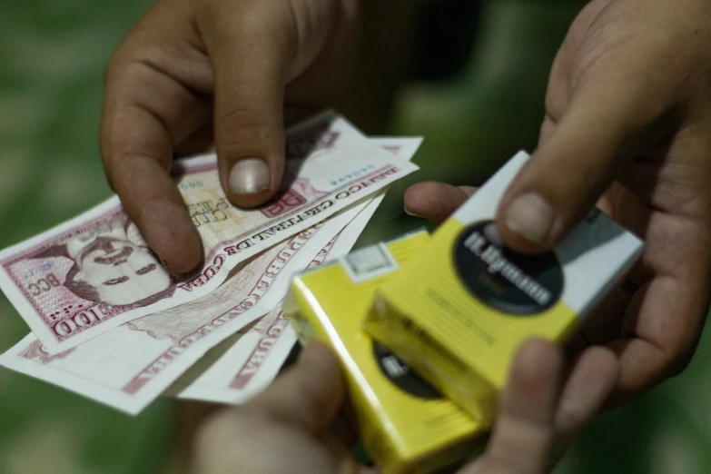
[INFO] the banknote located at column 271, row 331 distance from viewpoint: 12.8 inches
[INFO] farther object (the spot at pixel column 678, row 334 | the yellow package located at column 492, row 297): the spot at pixel column 678, row 334
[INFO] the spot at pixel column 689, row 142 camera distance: 12.7 inches
